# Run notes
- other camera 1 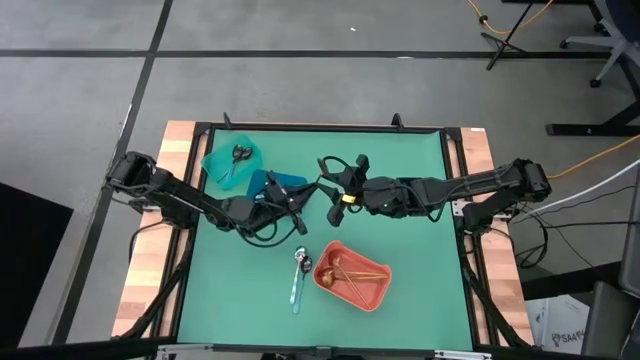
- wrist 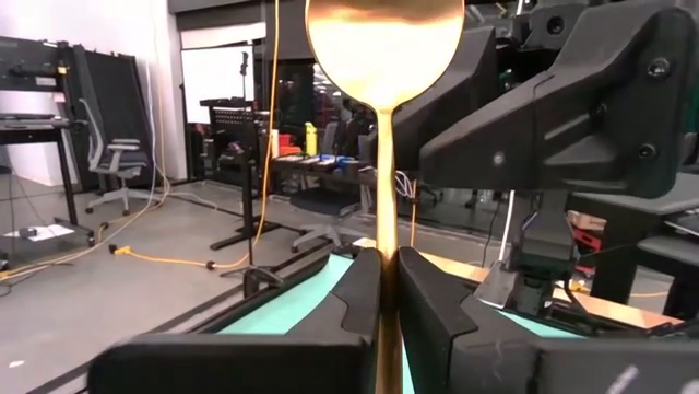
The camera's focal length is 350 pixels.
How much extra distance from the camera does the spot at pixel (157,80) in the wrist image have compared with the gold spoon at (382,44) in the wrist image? Roughly 4.45 meters.
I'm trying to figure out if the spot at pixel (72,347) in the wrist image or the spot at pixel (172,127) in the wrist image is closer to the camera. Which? The spot at pixel (72,347) in the wrist image.
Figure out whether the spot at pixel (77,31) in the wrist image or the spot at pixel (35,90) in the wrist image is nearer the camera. The spot at pixel (35,90) in the wrist image.
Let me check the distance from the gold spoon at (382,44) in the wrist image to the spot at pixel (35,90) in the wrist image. Roughly 4.55 meters.
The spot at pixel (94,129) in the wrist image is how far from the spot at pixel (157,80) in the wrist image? Roughly 1.20 meters.
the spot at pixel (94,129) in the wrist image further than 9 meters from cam No.
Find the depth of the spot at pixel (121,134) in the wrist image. Roughly 3.95 meters.
